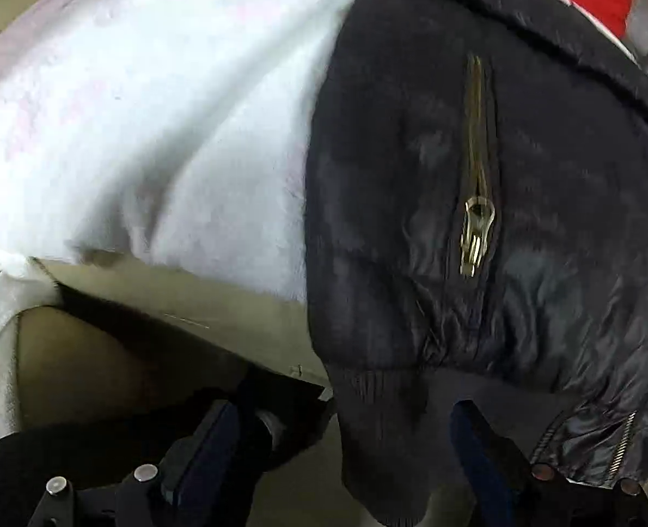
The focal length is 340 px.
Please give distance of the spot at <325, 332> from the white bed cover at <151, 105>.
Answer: About 13.7 cm.
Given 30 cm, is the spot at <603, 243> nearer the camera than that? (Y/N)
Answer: Y.
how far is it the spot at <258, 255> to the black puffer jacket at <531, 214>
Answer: About 12.4 cm.
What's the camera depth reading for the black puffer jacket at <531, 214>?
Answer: About 13.4 cm.
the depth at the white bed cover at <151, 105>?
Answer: About 13.6 cm.
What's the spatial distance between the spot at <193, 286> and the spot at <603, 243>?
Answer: About 20.4 cm.
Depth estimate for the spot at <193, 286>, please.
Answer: About 13.6 cm.
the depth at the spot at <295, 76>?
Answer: About 14.5 cm.
